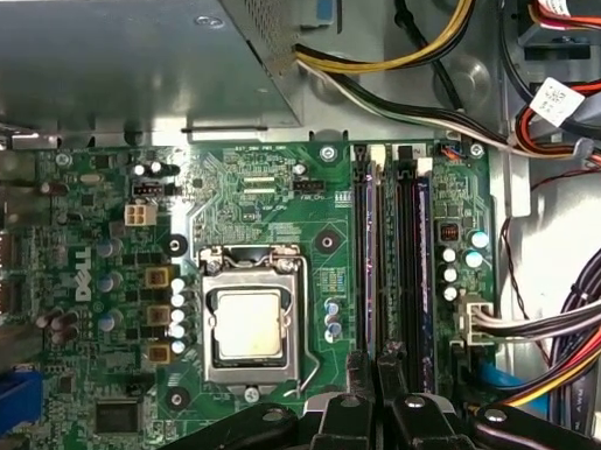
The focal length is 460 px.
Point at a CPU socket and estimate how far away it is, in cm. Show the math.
Location: (251, 282)
Endpoints: (252, 246), (252, 384)
Size in the image = 384 - 246 = 138 px
Physical size ~ 6.5 cm
Distance = focal length * physical size / size in the image = 460 * 6.5 / 138 = 21.7 cm
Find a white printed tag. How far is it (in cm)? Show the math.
Location: (554, 102)
Endpoints: (538, 90), (572, 113)
Size in the image = sqrt((572 - 538)**2 + (113 - 90)**2) = 41 px
Physical size ~ 1.3 cm
Distance = focal length * physical size / size in the image = 460 * 1.3 / 41 = 14.6 cm
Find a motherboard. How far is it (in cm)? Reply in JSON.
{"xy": [187, 285], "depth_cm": 22.3}
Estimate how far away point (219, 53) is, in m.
0.121
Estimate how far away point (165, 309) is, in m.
0.218
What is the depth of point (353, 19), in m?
0.242
